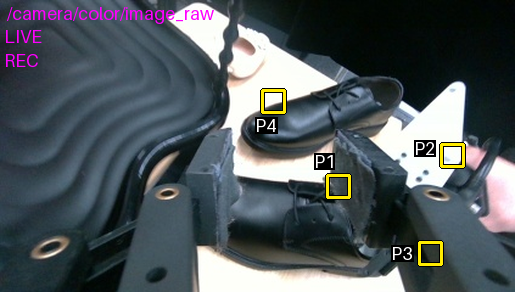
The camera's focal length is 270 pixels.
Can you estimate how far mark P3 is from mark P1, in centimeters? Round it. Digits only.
5
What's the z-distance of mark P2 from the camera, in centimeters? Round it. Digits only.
19
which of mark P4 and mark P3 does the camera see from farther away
mark P4
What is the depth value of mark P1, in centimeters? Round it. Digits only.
11
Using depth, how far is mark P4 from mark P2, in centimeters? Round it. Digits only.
32
